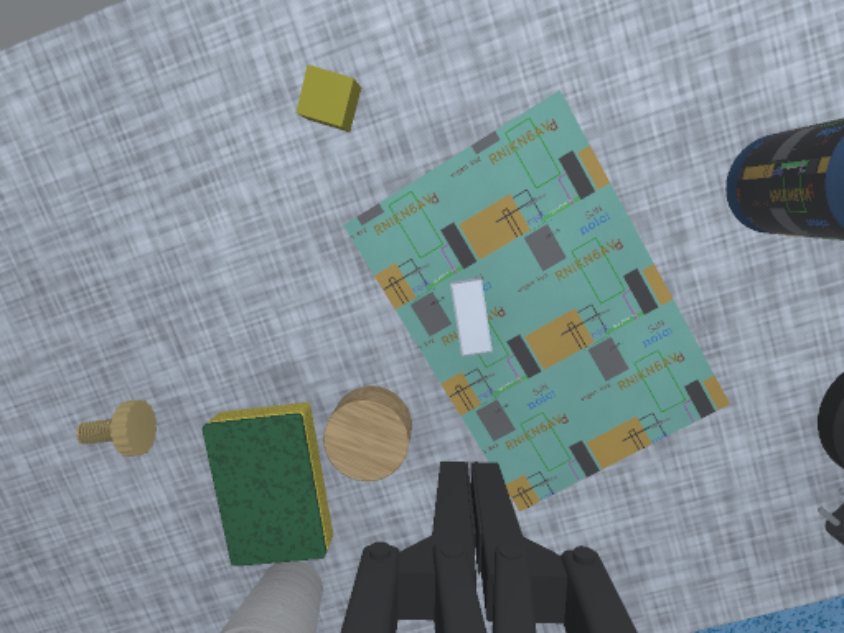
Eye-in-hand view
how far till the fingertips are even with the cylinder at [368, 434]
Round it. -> 8 inches
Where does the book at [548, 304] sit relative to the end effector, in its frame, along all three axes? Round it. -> 2 inches right / 0 inches up / 8 inches forward
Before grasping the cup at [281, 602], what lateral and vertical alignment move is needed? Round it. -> 4 inches left / 7 inches down
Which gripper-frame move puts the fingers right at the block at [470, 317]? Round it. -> 0 inches right / 0 inches up / 7 inches forward
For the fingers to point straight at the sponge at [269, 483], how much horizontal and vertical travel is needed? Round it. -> 5 inches left / 5 inches down
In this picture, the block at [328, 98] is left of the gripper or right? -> Left
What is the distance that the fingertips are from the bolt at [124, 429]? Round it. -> 12 inches
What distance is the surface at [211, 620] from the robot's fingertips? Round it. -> 15 inches
